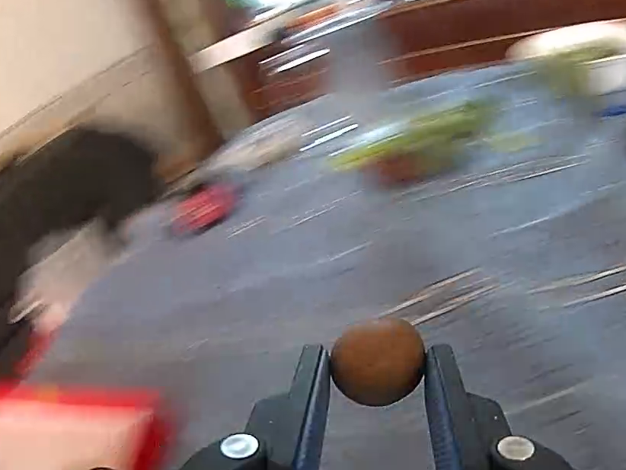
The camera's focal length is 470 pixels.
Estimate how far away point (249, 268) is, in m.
0.39
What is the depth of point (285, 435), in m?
0.08
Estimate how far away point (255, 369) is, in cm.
28.2
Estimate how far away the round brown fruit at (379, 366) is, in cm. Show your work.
Real size ≈ 2.1 cm
Edges: (367, 322), (390, 404)
Size in pixels = √((390 − 367)² + (404 − 322)²) = 85 px
Distance = focal length × real size ÷ size in pixels = 470 × 2.1 ÷ 85 = 11.6 cm
